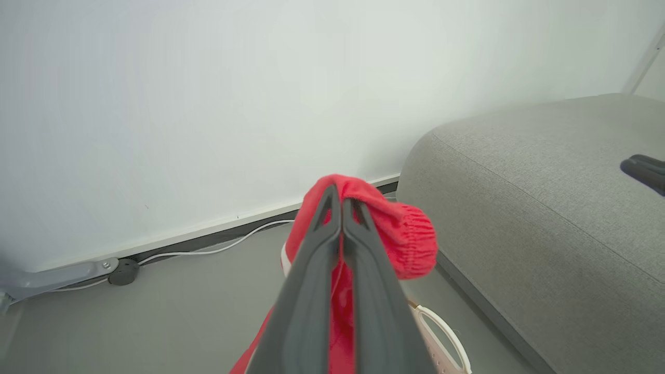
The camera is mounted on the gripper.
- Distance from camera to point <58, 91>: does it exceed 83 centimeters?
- No.
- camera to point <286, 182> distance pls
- 62.7 centimeters.
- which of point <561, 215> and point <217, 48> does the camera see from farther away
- Point <217, 48>.
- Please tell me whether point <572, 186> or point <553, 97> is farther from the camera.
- Point <553, 97>.
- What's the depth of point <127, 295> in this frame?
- 50.0 centimeters.
